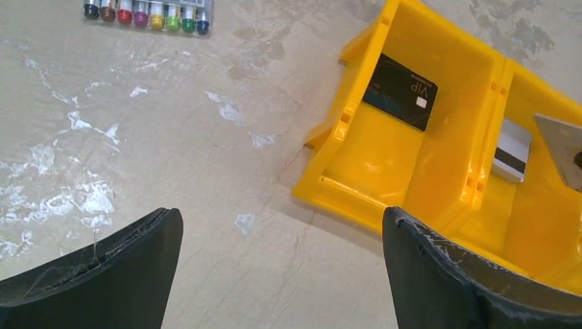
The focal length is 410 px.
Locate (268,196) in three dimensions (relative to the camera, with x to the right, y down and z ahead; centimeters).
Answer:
(-1.8, 2.6, 34.4)

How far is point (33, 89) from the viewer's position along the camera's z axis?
0.992 ft

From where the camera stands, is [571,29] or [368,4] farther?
[571,29]

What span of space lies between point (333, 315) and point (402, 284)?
0.794 ft

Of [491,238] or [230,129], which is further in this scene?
[491,238]

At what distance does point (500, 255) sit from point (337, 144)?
0.227 meters

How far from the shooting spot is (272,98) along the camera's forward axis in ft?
1.176

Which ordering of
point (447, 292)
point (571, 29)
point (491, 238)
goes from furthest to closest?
point (571, 29) > point (491, 238) > point (447, 292)

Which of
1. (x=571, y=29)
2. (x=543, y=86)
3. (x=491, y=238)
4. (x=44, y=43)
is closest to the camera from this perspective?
(x=44, y=43)

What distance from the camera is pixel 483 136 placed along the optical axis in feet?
1.066

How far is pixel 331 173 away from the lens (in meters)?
0.362

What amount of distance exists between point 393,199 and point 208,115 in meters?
0.180

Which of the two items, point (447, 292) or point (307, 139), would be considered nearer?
point (447, 292)

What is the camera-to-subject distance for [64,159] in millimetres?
302

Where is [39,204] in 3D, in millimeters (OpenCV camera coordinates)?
(-176, 28, 293)

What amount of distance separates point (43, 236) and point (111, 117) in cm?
9.6

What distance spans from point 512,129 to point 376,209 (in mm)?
192

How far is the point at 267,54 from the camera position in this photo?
36.3cm

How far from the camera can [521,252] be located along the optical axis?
1.235 ft

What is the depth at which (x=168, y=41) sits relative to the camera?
33.8cm

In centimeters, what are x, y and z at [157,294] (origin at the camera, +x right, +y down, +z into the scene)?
(-4.0, 3.9, 12.5)

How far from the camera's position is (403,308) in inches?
4.70

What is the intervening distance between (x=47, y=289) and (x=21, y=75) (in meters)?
0.285
